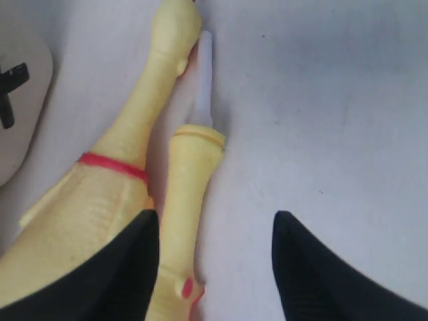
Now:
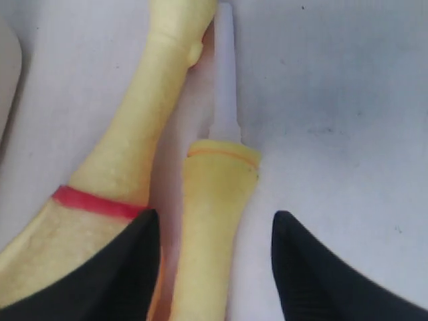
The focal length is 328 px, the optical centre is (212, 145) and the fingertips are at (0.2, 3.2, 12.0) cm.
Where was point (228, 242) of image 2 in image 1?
[200, 197]
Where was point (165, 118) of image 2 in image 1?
[159, 110]
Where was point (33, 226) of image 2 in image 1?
[65, 179]
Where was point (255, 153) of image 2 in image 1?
[221, 136]
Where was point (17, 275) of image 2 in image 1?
[52, 210]
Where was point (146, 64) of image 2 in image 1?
[147, 72]
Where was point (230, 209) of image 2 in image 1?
[202, 175]
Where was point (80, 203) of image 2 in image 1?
[98, 163]
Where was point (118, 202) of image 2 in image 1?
[124, 163]
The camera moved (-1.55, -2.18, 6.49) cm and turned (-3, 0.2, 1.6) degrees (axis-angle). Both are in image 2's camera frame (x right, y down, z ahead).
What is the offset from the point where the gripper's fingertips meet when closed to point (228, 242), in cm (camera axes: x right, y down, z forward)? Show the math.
Same point in image 1: (200, 197)
Lens distortion: small
Without the rotation = (200, 197) rotated by (3, -0.2, -1.6) degrees = (200, 180)
Shift in y = 180 − 242 = -62 px
Pixels from centre = 180 − 145 = 35 px
Depth = (focal length × move down − pixels from centre × move ahead) / shift = (328 × (-2.18) − 35 × 6.49) / (-62) = (-715.04 − 227.15) / (-62) = -942.19 / (-62) = 15.2 cm
Right of the camera = (x − centre x) × depth / focal length = (228 − 212) × 15.2 / 328 = 0.7 cm
Down from the camera = (y − centre y) × depth / focal length = (242 − 145) × 15.2 / 328 = 4.5 cm
From the fingertips = (right, down, depth) − fingertips = (0.7, 4.5, 15.2) − (0.2, 3.2, 12.0) = (0.5, 1.3, 3.2) cm
Is that point where the fingertips would close? no
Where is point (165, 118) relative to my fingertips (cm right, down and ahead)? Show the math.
Same point in image 1: (159, 110)
Lens distortion: small
Without the rotation = (159, 110) rotated by (3, -0.2, -1.6) degrees = (156, 94)
Shift in y = 94 − 118 = -24 px
Pixels from centre = 94 − 145 = -51 px
Depth = (focal length × move down − pixels from centre × move ahead) / shift = (328 × (-2.18) − (-51) × 6.49) / (-24) = (-715.04 − (-330.99)) / (-24) = -384.05 / (-24) = 16.0 cm
Right of the camera = (x − centre x) × depth / focal length = (165 − 212) × 16.0 / 328 = -2.3 cm
Down from the camera = (y − centre y) × depth / focal length = (118 − 145) × 16.0 / 328 = -1.3 cm
From the fingertips = (right, down, depth) − fingertips = (-2.3, -1.3, 16.0) − (0.2, 3.2, 12.0) = (-2.5, -4.5, 4.0) cm
Is that point where the fingertips would close? no
